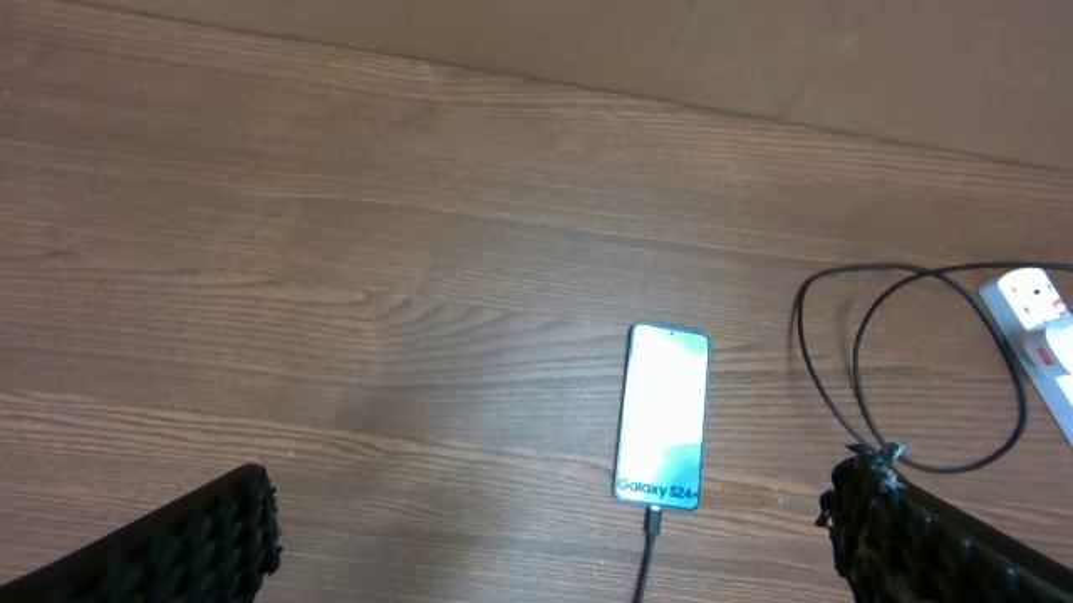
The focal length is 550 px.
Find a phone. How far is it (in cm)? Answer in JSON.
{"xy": [664, 391], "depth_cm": 49.1}
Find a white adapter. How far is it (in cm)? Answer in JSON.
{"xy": [1023, 298], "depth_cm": 53.2}
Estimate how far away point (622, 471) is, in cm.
47.0
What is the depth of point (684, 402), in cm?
49.1
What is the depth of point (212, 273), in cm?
48.1
